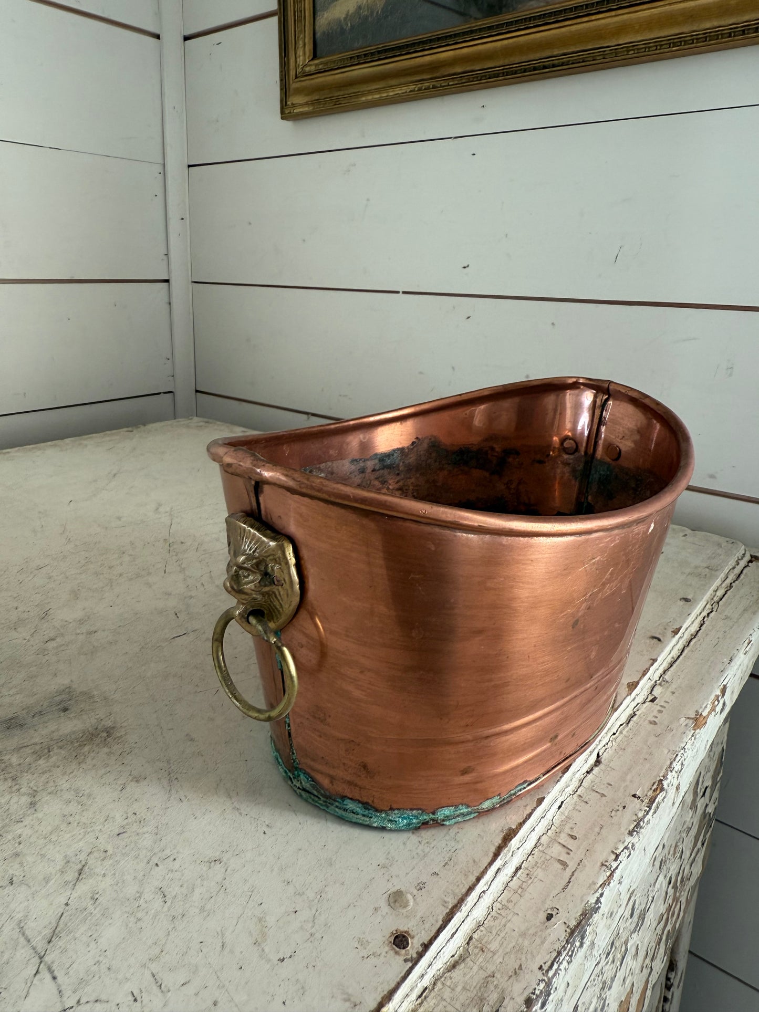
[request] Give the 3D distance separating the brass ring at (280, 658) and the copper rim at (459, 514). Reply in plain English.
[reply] Straight-line distance, the brass ring at (280, 658) to the copper rim at (459, 514): 12.8cm.
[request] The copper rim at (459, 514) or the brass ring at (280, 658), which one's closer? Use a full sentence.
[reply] From the camera's viewpoint, the closer of the brass ring at (280, 658) and the copper rim at (459, 514) is the copper rim.
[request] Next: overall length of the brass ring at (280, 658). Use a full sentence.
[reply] The longest measurement of the brass ring at (280, 658) is around 6.1cm.
